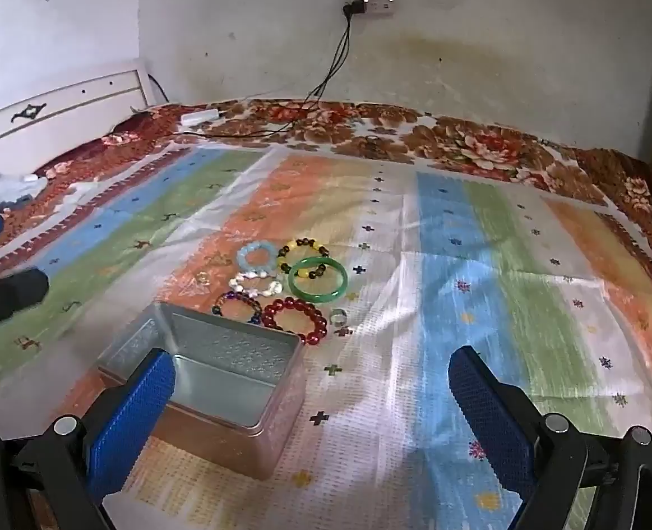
Camera-to-point [521, 315] range? [meters] Reply in plain English.
=> The range from the camera to point [521, 315] is 0.380 metres.
For this image, is point [540, 38] less than 0.3 metres away from the camera?
=> No
Could you estimate how far point [258, 378] is from the camera? [meters] Reply in plain English.
=> The camera depth at point [258, 378] is 0.287 metres.
Is point [263, 110] more distant from the camera than 0.6 metres?
=> Yes
Between point [204, 348] and point [179, 28], which is further from where the shot was taken? Reply in plain English.
=> Of point [179, 28] and point [204, 348], the one farther from the camera is point [179, 28].
Give me the range from the camera to point [242, 289]. [meters] Reply in plain English.
=> Relative to the camera, point [242, 289] sits at a depth of 0.407 metres.
Between point [204, 348] and point [263, 110], what's the distance? [meters] Reply in plain English.
=> The real-world distance between point [204, 348] and point [263, 110] is approximately 1.042 metres.
